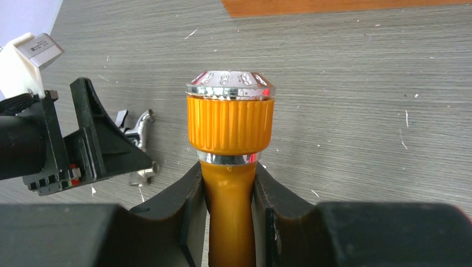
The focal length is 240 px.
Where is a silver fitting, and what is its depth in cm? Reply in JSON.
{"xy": [219, 159], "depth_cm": 9.9}
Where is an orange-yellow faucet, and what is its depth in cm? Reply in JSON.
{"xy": [230, 95], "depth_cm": 9.0}
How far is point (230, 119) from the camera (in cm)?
9.2
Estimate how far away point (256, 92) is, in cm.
9.2
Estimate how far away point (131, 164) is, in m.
0.267
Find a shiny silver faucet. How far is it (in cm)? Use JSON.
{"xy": [136, 133], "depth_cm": 34.2}
